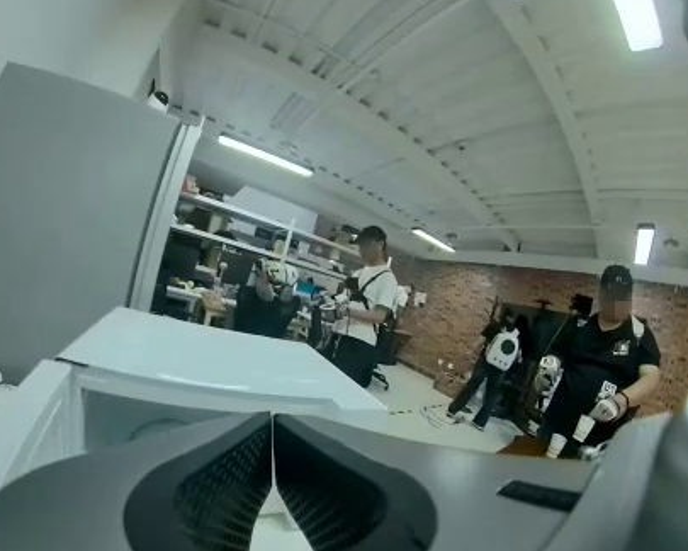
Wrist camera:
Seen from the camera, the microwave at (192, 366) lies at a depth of 29 cm.
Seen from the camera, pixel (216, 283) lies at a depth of 244 cm.
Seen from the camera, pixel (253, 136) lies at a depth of 311 cm.
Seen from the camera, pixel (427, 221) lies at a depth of 490 cm.
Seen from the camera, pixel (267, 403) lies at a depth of 30 cm.
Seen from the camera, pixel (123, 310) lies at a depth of 37 cm.
